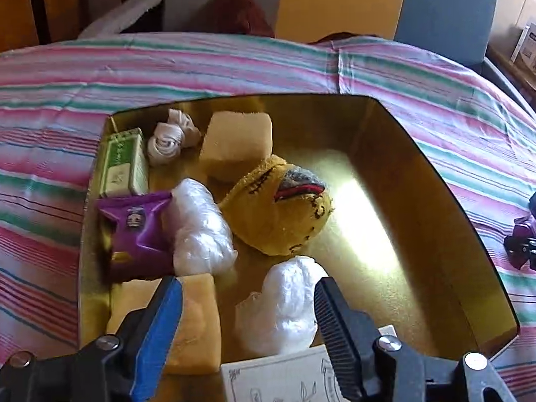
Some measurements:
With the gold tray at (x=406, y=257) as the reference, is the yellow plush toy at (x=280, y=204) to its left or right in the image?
Left

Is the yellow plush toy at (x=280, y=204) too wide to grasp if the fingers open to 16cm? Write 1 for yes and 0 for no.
0

